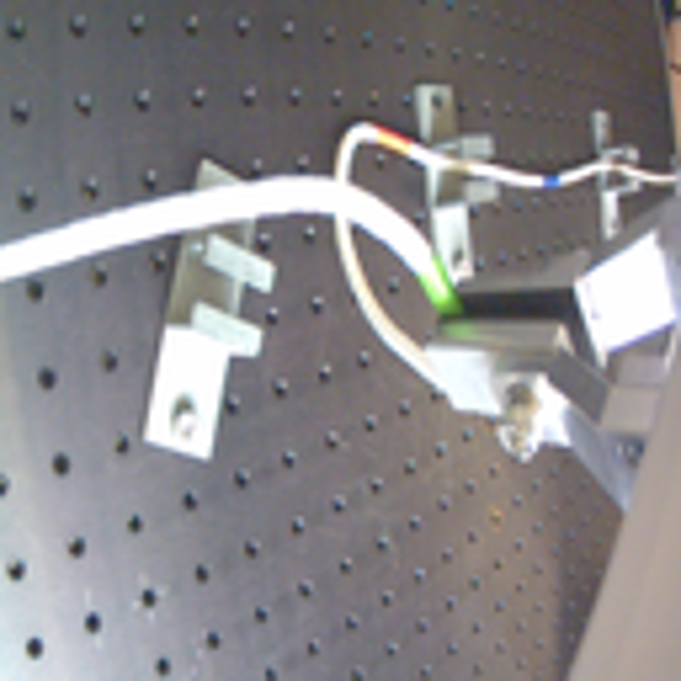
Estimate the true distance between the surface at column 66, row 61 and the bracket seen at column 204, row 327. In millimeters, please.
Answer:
94 mm
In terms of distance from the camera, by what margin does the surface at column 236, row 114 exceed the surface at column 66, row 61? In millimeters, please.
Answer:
46 mm
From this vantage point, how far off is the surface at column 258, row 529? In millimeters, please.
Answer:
243 mm
